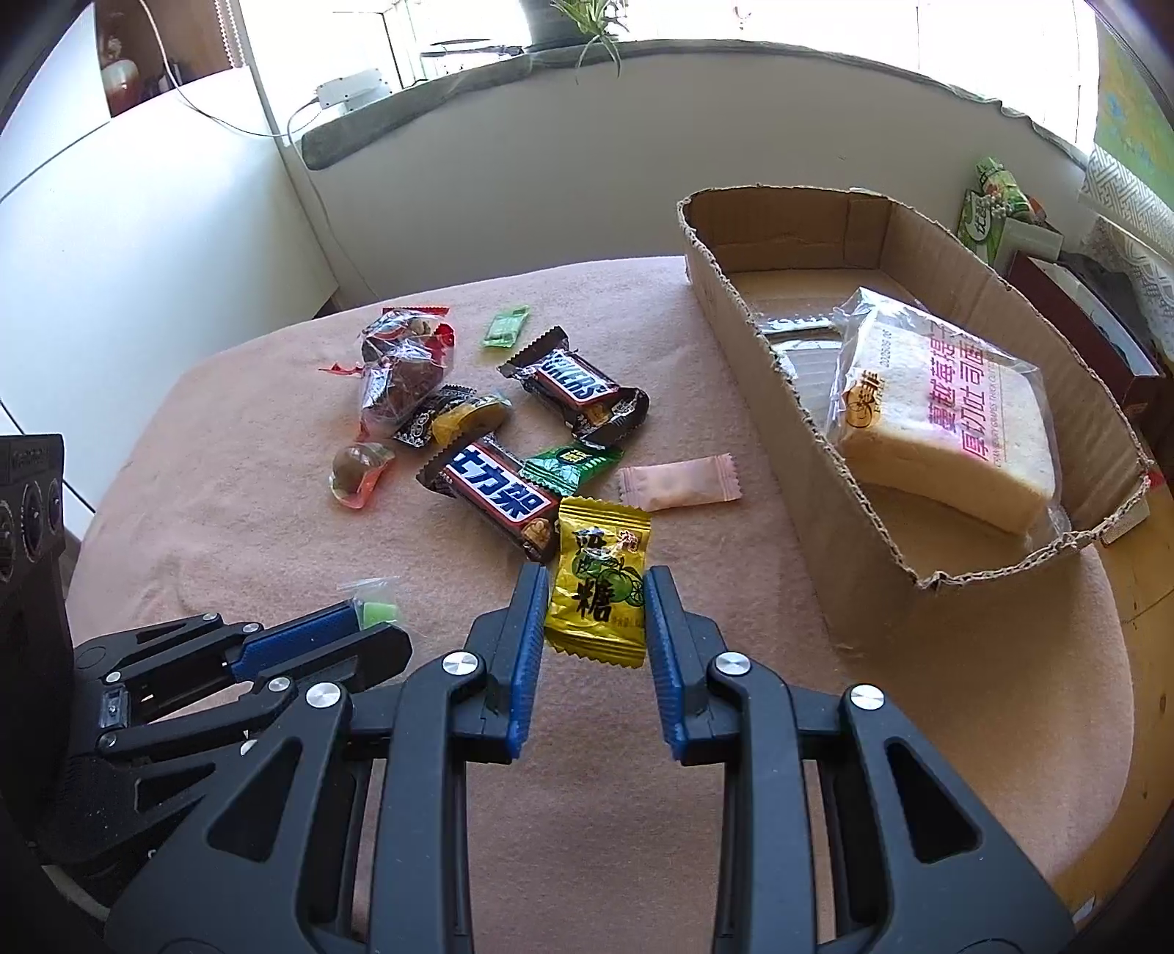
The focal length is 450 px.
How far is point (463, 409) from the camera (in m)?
0.211
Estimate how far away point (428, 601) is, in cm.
17.0
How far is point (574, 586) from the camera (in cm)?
11.5
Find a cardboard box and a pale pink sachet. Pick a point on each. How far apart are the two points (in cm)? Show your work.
Cardboard box: at (894, 561), depth ~ 8.5 cm
Pale pink sachet: at (711, 478), depth ~ 18.1 cm
Offset across the image ~ 2.6 cm
Depth offset = 18.1 - 8.5 = 9.6 cm
Straight-line distance = sqrt(offset across the image**2 + depth offset**2) = sqrt(2.6**2 + 9.6**2) = 9.9 cm
